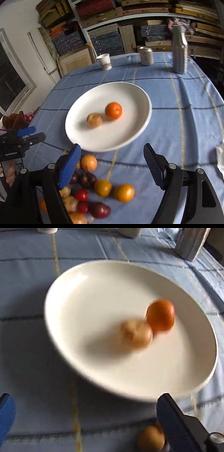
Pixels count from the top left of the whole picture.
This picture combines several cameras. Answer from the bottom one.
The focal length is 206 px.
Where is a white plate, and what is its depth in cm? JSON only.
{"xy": [95, 363], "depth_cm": 24.4}
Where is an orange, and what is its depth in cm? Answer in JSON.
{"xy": [160, 315], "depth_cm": 26.4}
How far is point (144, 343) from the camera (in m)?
0.24
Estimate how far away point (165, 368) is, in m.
0.26
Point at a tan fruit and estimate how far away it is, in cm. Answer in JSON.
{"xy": [135, 335], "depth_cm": 24.0}
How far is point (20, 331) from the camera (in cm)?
27.1
